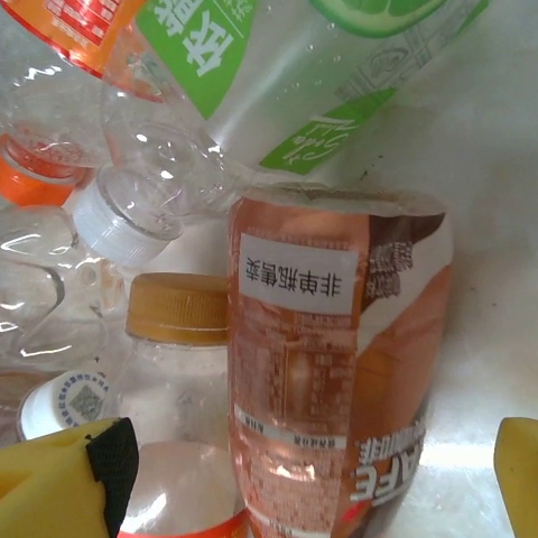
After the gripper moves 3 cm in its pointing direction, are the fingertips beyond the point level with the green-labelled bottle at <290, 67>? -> No
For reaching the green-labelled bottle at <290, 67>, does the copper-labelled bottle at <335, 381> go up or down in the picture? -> Up
